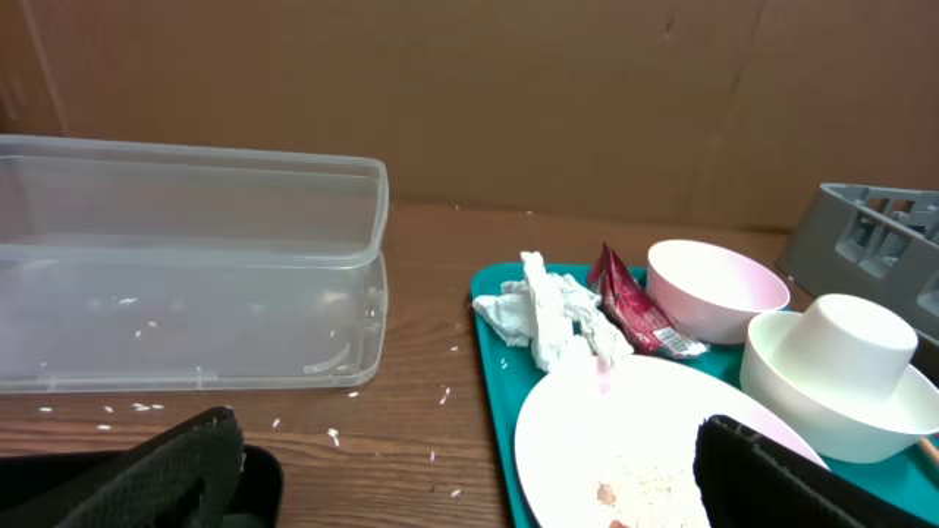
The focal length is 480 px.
Question: Could you estimate how far the white plate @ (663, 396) is from the camera?
Answer: 0.322 meters.

Question: How far past the fingertips, in the pointing direction, is the teal tray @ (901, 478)?
Answer: 0.145 meters.

Question: Report the horizontal and vertical correction that brings the gripper in line with the teal tray.
Answer: 0.281 meters right, then 0.188 meters down.

Question: State the lateral offset of the white plate with respect to the gripper tips.
Answer: 0.131 meters right.

